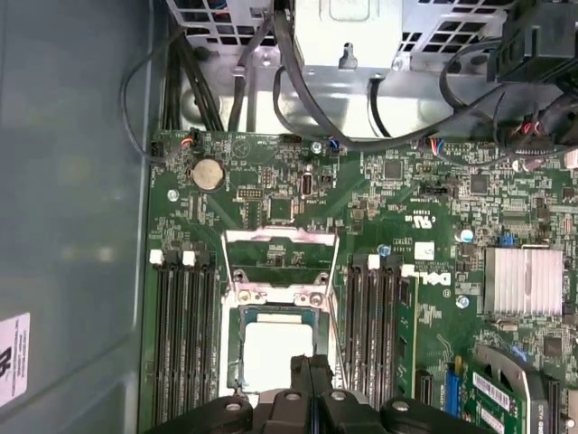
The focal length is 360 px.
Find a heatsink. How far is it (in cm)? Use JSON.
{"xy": [522, 276], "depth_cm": 22.6}
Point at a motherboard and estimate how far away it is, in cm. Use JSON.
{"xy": [404, 264], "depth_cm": 22.0}
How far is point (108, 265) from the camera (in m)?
0.195
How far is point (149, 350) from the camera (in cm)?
23.3
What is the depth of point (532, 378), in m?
0.169
